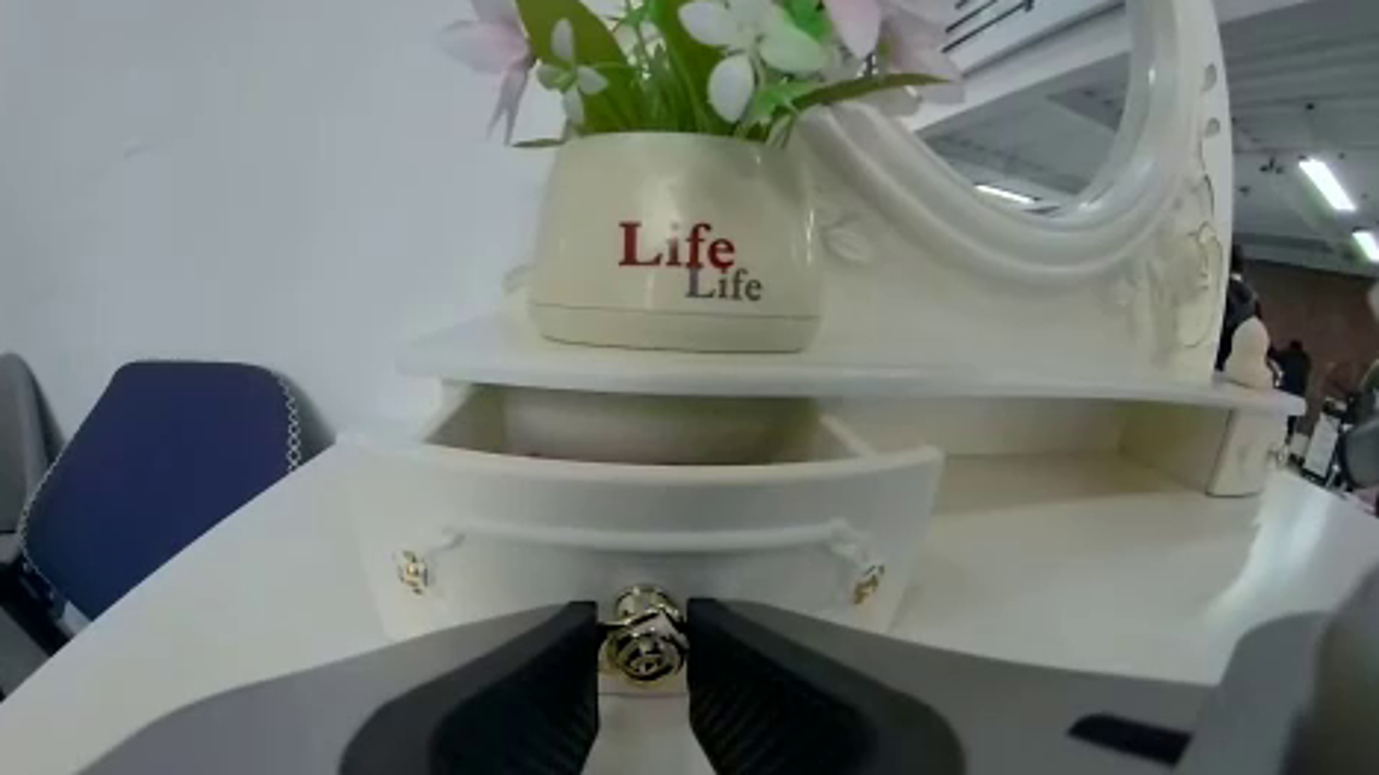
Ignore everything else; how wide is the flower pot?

~10.1 centimeters

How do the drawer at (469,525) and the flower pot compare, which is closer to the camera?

The drawer

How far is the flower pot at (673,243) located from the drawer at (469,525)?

~10.5 centimeters

